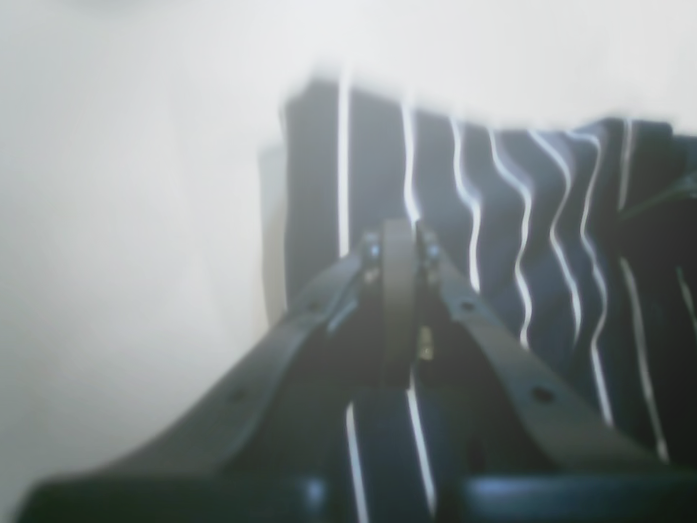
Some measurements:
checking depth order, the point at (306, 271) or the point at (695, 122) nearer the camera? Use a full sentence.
Of the two, the point at (306, 271) and the point at (695, 122), the one nearest the camera is the point at (306, 271).

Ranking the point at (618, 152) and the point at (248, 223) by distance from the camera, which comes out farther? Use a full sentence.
As for the point at (618, 152) and the point at (248, 223), the farther away is the point at (618, 152).

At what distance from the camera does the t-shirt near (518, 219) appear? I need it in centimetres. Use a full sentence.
The t-shirt near (518, 219) sits 17.4 centimeters from the camera.

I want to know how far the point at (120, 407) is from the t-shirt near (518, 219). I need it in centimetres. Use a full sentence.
The 3D distance between the point at (120, 407) and the t-shirt near (518, 219) comes to 17.7 centimeters.

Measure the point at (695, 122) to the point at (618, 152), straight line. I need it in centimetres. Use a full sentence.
In the real scene, the point at (695, 122) and the point at (618, 152) are separated by 8.3 centimeters, point to point.

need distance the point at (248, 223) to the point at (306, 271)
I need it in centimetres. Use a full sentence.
The segment joining the point at (248, 223) and the point at (306, 271) has a length of 3.1 centimeters.

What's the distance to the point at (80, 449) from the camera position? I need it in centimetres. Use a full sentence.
The point at (80, 449) is at a depth of 14.9 centimeters.

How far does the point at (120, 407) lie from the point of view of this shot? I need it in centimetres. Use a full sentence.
The point at (120, 407) has a depth from the camera of 15.3 centimeters.

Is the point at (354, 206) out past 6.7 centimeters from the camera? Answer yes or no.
yes

